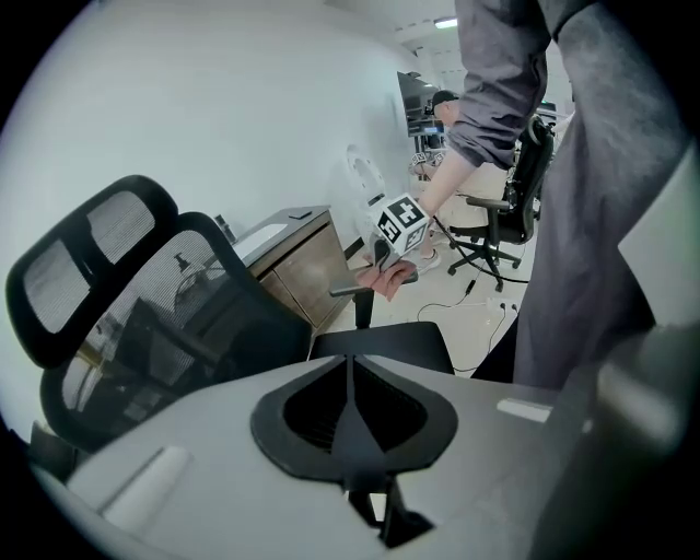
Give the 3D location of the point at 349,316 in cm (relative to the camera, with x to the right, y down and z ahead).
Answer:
(-0.2, 25.9, 104.5)

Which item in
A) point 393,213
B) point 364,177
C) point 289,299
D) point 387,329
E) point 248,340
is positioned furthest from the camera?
point 364,177

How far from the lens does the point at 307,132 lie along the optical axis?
0.929 metres

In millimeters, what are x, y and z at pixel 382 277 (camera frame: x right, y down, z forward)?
(84, 2, 423)

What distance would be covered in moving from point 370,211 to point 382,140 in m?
0.826

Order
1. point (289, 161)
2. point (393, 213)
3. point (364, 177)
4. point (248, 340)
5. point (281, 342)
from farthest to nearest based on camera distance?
point (364, 177) → point (289, 161) → point (281, 342) → point (248, 340) → point (393, 213)

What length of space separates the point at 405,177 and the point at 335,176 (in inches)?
40.42

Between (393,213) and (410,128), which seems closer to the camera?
(393,213)

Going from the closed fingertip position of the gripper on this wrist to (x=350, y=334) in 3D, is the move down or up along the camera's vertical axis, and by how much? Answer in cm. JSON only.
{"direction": "down", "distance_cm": 15.1}

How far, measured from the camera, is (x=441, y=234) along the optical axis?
4.727ft

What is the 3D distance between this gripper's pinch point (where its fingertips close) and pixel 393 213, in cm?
23.6

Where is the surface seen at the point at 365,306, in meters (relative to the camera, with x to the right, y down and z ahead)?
(0.050, 0.093, 0.501)

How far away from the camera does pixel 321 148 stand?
102.8 centimetres

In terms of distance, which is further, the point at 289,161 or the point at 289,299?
the point at 289,161

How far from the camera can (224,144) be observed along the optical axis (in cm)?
64.8

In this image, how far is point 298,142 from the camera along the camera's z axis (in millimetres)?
916

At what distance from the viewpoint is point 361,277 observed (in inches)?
17.14

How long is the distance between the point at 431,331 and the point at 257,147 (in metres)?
1.301

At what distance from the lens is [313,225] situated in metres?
0.723

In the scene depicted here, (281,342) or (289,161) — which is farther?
(289,161)

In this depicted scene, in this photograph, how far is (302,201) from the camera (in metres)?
1.094

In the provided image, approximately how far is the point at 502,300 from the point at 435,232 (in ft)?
2.791

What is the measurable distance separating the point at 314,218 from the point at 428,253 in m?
0.853

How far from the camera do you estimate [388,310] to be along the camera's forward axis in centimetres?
111.2

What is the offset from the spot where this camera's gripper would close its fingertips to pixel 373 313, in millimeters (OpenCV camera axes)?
(157, 204, 1018)

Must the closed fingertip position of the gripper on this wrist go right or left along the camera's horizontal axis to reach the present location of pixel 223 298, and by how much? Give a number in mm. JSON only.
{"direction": "left", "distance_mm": 303}

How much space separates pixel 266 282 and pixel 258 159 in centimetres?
79.8
